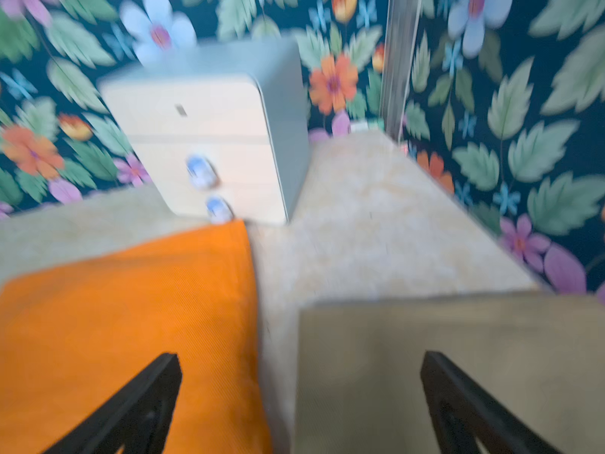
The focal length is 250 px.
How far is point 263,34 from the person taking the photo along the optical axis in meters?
0.368

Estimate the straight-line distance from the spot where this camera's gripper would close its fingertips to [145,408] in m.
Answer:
0.048

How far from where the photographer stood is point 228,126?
23.5 centimetres

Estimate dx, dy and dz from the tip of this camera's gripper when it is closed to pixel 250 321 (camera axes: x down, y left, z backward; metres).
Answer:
(0.032, 0.044, -0.139)

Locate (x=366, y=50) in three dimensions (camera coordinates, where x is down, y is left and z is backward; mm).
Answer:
(-268, -104, -419)

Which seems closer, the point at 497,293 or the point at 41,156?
the point at 497,293

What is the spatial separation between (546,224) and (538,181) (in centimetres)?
4.3

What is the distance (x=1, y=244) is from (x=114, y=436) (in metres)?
0.502

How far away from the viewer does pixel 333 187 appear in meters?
0.374

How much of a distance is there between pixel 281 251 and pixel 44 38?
0.410 meters

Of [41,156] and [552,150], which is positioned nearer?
[552,150]

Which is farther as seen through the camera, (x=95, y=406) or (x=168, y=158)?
(x=168, y=158)

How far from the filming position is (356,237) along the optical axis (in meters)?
0.305

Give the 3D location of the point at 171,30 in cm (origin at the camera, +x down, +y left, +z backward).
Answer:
(-25.5, 18.4, -34.1)

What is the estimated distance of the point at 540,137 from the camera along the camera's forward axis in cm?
27.2

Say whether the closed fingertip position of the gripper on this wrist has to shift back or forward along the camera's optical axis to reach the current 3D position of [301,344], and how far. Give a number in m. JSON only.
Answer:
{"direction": "forward", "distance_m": 0.130}

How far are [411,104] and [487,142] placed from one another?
155 mm

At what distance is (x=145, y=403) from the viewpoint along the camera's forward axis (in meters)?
0.075

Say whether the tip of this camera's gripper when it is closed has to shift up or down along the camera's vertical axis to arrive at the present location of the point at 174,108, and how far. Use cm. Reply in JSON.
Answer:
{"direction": "up", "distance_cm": 15.5}

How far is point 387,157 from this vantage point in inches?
16.62

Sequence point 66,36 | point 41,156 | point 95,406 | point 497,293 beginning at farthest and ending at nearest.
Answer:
1. point 41,156
2. point 66,36
3. point 497,293
4. point 95,406

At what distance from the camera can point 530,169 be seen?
11.32 inches

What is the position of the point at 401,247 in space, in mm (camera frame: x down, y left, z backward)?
(22, -110, -291)

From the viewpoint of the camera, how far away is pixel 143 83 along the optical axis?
227 millimetres

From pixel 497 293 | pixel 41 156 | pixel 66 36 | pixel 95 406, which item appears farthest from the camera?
pixel 41 156

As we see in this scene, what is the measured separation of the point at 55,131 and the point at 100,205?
0.124 metres

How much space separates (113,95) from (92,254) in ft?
0.662
